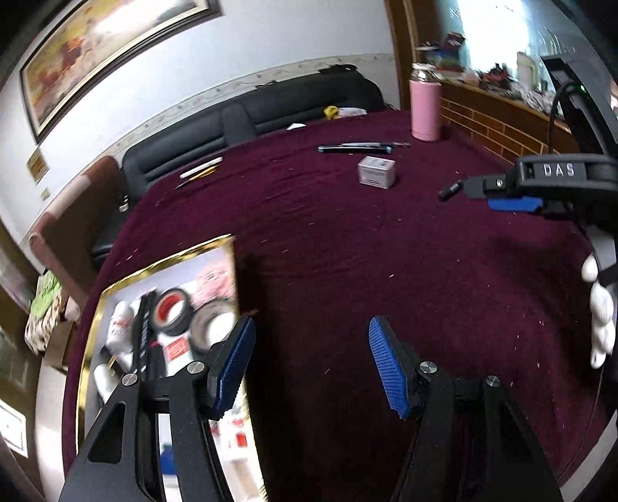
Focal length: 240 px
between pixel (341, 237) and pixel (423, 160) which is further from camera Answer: Pixel (423, 160)
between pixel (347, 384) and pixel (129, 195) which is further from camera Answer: Pixel (129, 195)
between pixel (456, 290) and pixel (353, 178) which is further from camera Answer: Pixel (353, 178)
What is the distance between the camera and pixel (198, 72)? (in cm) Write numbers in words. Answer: One hundred five centimetres
